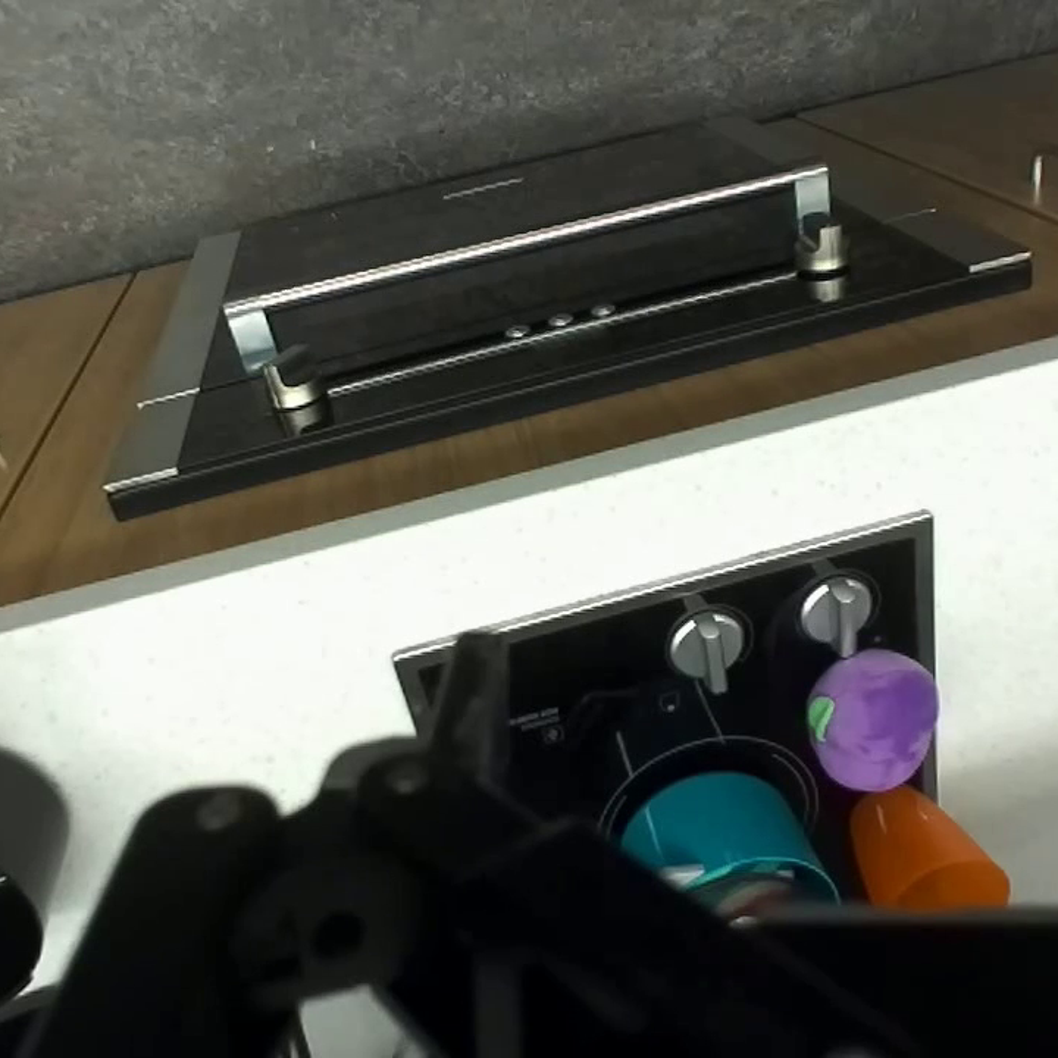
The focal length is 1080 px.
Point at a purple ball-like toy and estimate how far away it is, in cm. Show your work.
Pixel: (870, 695)
Edges: (808, 720), (936, 720)
Size in pixels = 936 - 808 = 128 px
Real size ~ 6.6 cm
Distance from the camera = focal length * real size / size in pixels = 1080 * 6.6 / 128 = 55.7 cm
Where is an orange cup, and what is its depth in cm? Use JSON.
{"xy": [929, 872], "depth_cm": 59.8}
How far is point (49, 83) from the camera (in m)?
1.178
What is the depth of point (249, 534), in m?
0.603
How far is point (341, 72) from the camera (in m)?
1.206
